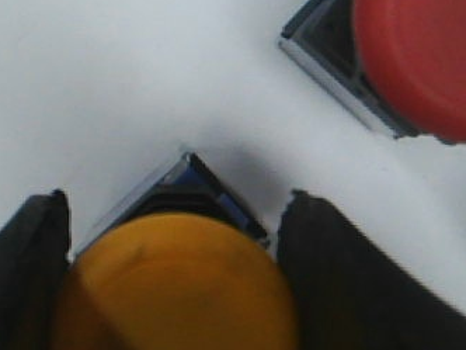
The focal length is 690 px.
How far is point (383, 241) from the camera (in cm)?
17.5
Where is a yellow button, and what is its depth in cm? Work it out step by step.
Position in the image: (173, 347)
Edge pixels: (54, 333), (296, 333)
Span in the image = 296 − 54 = 242 px
Real span ≈ 3.7 cm
Depth = focal length × real span ÷ span in the image = 690 × 3.7 ÷ 242 = 10.5 cm
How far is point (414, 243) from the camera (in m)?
0.175
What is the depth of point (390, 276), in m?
0.096
